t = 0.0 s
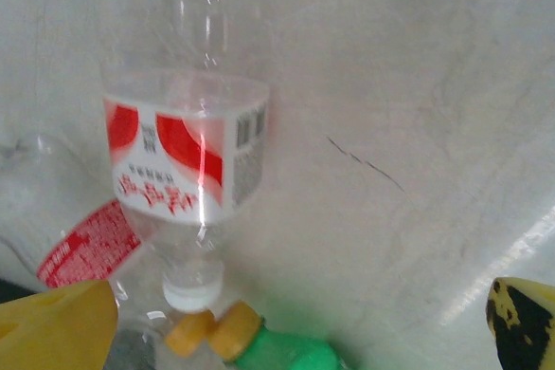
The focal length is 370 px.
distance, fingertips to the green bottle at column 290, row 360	13.5cm
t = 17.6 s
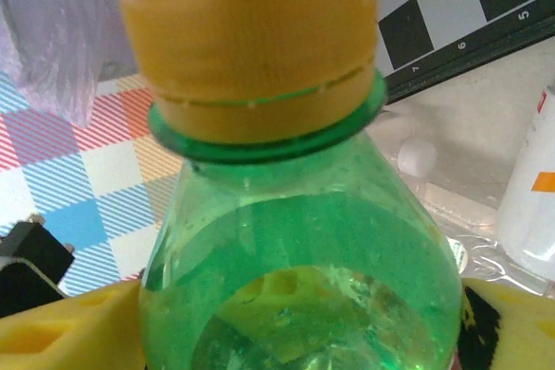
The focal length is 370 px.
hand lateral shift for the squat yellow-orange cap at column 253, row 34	0.7cm to the left
